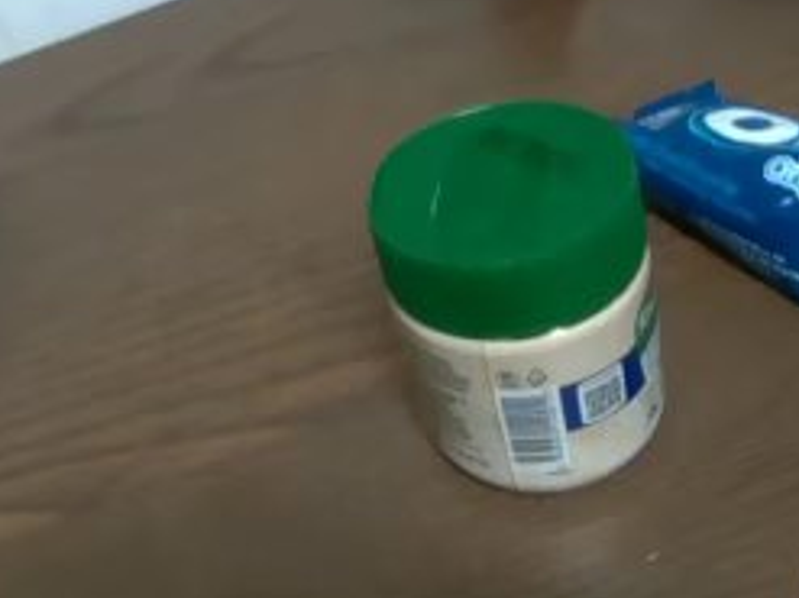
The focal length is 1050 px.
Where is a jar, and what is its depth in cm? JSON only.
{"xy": [509, 234], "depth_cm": 24.1}
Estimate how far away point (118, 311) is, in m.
0.393
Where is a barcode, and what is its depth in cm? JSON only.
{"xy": [532, 415], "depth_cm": 25.7}
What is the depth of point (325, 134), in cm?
45.3
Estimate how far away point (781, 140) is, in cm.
31.4
